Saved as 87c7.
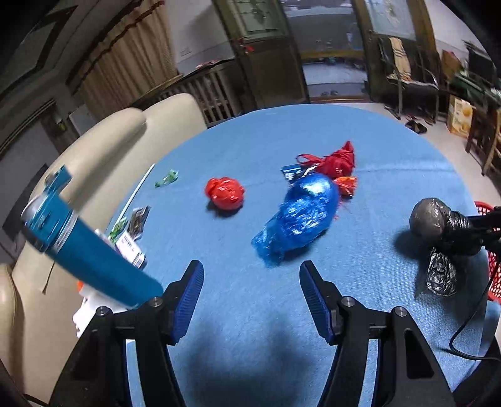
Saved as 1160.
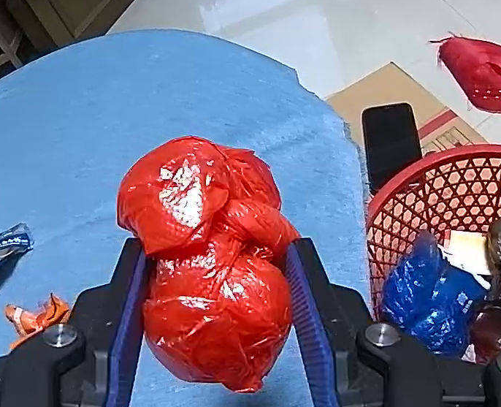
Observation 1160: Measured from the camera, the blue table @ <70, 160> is 19.2 inches away.
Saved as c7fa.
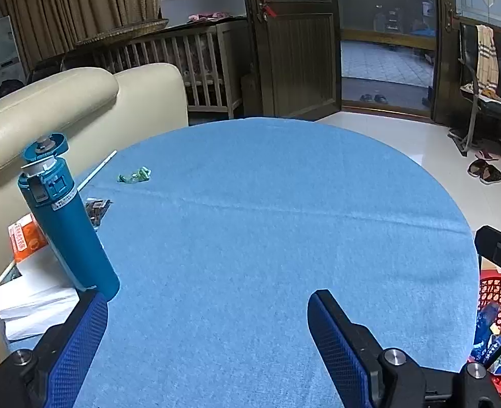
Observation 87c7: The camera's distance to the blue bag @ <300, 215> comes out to 7.8 inches.
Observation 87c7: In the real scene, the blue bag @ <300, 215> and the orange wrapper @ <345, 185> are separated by 4.1 inches, point to point.
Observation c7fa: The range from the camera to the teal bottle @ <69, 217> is 11.8 inches.
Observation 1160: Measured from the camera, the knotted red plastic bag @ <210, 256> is 4.3 inches away.
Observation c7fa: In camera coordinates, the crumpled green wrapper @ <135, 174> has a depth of 25.5 inches.
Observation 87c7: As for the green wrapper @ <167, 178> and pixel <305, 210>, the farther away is the green wrapper @ <167, 178>.
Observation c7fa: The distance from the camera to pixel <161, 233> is 19.5 inches.
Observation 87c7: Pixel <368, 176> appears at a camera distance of 10.8 inches.
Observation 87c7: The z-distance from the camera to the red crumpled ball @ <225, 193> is 11.2 inches.
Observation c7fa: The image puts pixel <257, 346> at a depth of 12.9 inches.
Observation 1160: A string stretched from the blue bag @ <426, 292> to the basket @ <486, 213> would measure 5.4 inches.
